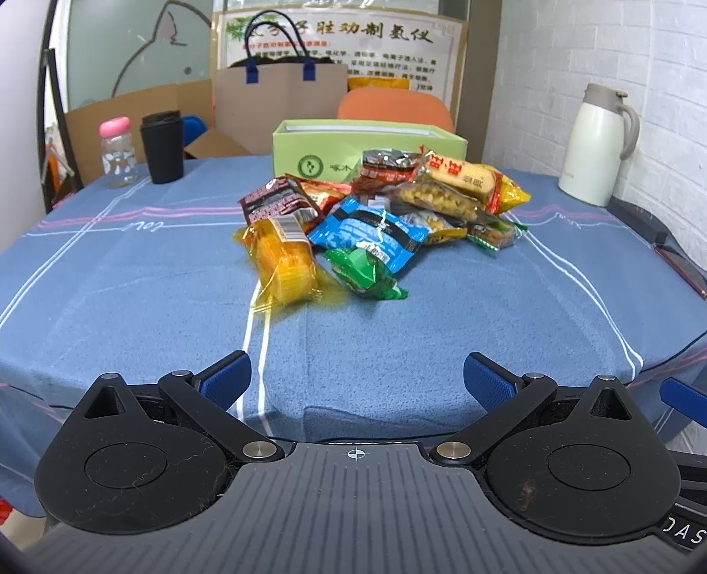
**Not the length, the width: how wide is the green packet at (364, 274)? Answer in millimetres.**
Roughly 33 millimetres.

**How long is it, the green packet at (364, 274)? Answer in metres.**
Roughly 0.06 metres.

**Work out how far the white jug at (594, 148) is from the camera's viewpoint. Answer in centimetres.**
Roughly 51 centimetres.

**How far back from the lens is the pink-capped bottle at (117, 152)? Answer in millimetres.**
Roughly 463 millimetres.

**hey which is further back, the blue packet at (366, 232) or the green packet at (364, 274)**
The blue packet.

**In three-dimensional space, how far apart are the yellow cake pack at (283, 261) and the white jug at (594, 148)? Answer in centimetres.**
Roughly 65 centimetres.

